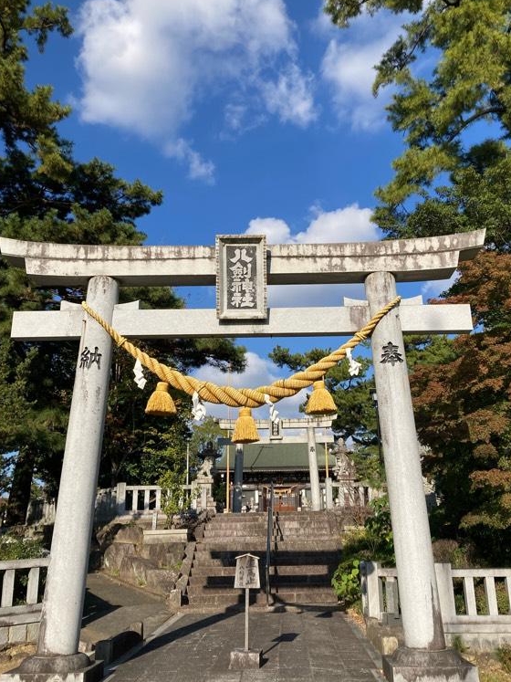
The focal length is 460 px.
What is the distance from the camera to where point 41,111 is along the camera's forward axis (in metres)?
13.9

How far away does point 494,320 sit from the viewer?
30.3 ft

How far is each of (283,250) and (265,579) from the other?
8249 mm

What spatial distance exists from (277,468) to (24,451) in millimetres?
15971

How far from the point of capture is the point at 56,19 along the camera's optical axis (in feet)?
50.5

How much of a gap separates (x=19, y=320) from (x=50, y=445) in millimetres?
7494

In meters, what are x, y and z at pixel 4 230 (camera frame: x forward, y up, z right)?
(13.49, 3.19, -7.26)

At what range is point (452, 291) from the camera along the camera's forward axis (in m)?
11.1

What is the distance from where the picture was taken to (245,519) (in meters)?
14.7

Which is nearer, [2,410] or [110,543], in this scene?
[2,410]

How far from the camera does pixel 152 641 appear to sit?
24.0 feet

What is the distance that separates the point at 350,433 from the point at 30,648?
19.3m

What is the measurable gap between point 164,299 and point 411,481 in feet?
36.3

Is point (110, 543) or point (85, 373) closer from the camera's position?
point (85, 373)

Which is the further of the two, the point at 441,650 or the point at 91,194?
the point at 91,194

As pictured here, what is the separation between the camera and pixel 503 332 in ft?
26.3

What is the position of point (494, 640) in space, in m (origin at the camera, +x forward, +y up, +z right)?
(6.33, -4.15, 3.31)

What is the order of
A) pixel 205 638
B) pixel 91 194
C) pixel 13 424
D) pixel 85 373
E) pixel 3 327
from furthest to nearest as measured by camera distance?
pixel 91 194, pixel 3 327, pixel 13 424, pixel 205 638, pixel 85 373

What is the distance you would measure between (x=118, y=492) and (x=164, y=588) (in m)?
4.67

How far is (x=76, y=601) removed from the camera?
18.0 ft

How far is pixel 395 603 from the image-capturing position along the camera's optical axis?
757cm

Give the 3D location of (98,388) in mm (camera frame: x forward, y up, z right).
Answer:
(6172, -628, -2086)

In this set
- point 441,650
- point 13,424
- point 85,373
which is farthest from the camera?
point 13,424
